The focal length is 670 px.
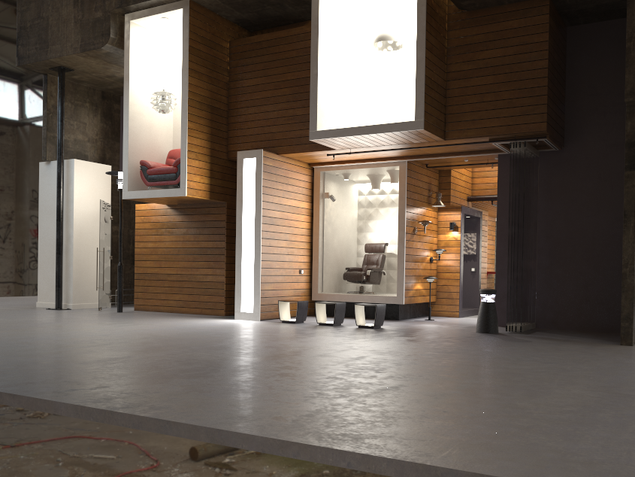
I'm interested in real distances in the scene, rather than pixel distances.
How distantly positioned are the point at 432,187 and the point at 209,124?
464 centimetres

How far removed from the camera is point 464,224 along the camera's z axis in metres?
15.0

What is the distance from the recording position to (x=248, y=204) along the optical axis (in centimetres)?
1219

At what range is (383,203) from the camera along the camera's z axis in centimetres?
1457

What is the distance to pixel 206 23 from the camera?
12647mm

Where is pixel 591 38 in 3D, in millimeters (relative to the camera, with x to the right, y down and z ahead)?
(4507, -3279, 11127)

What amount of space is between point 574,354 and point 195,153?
298 inches

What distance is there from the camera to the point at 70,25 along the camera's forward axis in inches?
530

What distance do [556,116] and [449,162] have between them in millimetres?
2641

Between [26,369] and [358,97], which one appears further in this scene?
[358,97]

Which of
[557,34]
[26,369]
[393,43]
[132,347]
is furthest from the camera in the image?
[393,43]

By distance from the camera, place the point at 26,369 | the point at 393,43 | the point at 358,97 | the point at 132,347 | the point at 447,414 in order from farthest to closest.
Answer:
the point at 358,97, the point at 393,43, the point at 132,347, the point at 26,369, the point at 447,414

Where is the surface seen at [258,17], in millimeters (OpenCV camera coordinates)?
(-1135, -4215, 13063)

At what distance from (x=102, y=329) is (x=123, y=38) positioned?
6.21m

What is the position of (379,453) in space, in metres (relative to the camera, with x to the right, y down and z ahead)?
(0.32, 1.10, 3.35)

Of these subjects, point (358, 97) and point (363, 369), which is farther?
point (358, 97)

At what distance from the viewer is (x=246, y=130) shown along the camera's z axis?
12.9 m

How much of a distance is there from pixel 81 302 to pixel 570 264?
32.7 ft

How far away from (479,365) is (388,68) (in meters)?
7.14

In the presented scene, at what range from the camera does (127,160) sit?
1286 cm

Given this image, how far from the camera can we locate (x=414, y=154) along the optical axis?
12.2m

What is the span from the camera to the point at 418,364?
6.64 meters

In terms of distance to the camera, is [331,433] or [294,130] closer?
[331,433]
